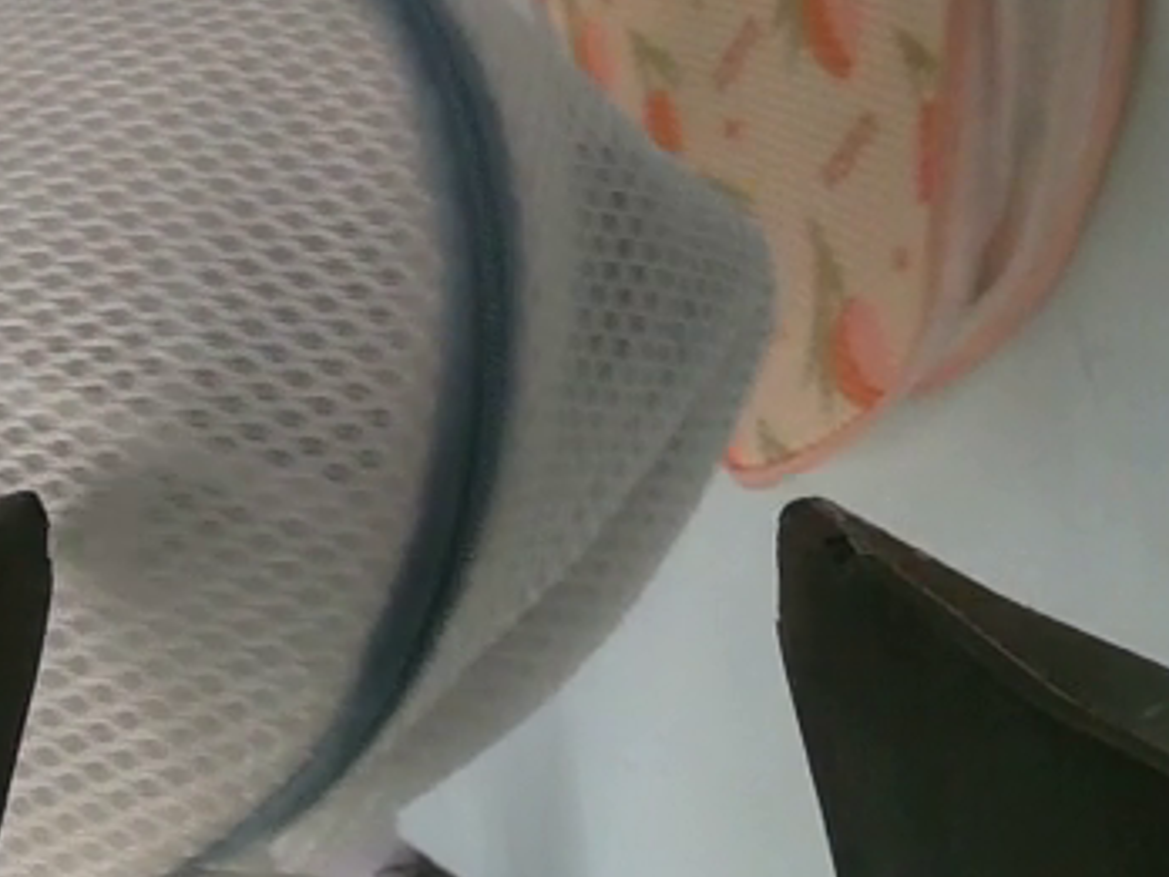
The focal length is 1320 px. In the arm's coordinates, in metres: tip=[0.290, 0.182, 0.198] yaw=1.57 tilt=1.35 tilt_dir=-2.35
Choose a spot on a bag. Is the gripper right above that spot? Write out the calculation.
Bag: at (142, 304)
Going straight down, the gripper lands at: (411, 522)
Error right in the image ≈ -0.017 m
Error up in the image ≈ 0.024 m
Image right, in the arm's axes = (cos(yaw), sin(yaw)) = (cos(1.57), sin(1.57)) = (0.001, 1.000)
Image up, in the arm's axes = (-sin(yaw), cos(yaw)) = (-1.000, 0.001)
Move = error right * image right + error up * image up = -0.017 * (0.001, 1.000) + 0.024 * (-1.000, 0.001) = (-0.024, -0.017) m
Goal = tip + move = (0.290, 0.182) + (-0.024, -0.017) = (0.266, 0.165) m
Distance to move = sqrt((-0.024)^2 + (-0.017)^2) = 0.029 m
Lined up (within 0.02 m)? 0.029 >= 0.02, so no
